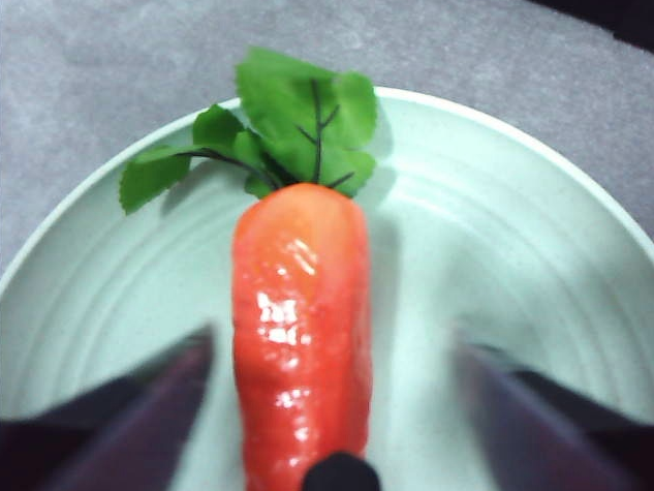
- Report the point-to-point distance between the carrot at column 300, row 328 and the plate at column 491, row 256. Give it in millimeters.
= 72
- Do you think the carrot at column 300, row 328 or the surface at column 205, row 267 is closer to the camera?
= carrot at column 300, row 328
- What's the camera's distance to the surface at column 249, row 287? Give it in millimeters.
= 117
- Need to know if the surface at column 303, row 218 is further from the camera than the surface at column 438, row 210. Reply YES or NO.
= NO.
- So how much further back is the surface at column 204, row 277 than the surface at column 168, row 377, then? Give it in millimeters.
= 59
- Range to the plate at column 491, row 256? Give it in millimeters.
= 149
- What's the distance to the surface at column 254, row 456 from the camera position? Give it in millimeters.
= 109
- What distance separates the surface at column 303, row 218 from the surface at column 168, row 377? Give it in millimeters.
= 47
